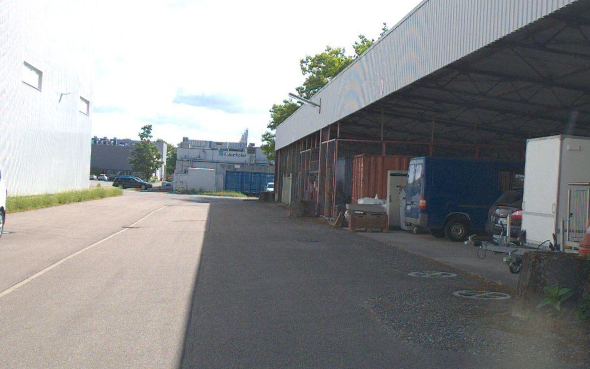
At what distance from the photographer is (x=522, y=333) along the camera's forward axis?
7.95m

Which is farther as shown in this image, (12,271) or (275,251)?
(275,251)

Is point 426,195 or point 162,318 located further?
point 426,195

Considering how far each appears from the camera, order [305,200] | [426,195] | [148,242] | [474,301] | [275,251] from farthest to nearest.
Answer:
[305,200] > [426,195] > [148,242] > [275,251] > [474,301]

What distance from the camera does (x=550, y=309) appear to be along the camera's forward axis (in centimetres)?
855

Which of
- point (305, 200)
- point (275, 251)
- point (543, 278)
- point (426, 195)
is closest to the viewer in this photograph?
point (543, 278)

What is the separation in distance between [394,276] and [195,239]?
816cm

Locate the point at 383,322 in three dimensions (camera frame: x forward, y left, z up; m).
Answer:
(8.66, -1.00, -1.49)

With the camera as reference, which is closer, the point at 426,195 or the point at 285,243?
the point at 285,243

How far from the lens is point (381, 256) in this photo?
16602mm

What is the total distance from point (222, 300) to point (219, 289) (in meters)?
0.96

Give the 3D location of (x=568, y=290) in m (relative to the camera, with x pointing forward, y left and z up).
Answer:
(8.42, -3.02, -1.11)

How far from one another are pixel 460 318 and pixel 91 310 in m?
4.34

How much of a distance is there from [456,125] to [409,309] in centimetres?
3139

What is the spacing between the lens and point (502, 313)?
9074mm

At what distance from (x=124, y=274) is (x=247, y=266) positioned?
2.32 m

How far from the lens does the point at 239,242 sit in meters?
19.5

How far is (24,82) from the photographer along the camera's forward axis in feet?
126

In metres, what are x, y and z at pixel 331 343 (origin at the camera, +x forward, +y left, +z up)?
(7.43, -0.35, -1.46)

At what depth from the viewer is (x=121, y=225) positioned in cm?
2666

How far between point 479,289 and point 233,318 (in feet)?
13.9

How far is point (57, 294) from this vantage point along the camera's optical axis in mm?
10535

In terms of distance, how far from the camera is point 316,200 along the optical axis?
115 feet
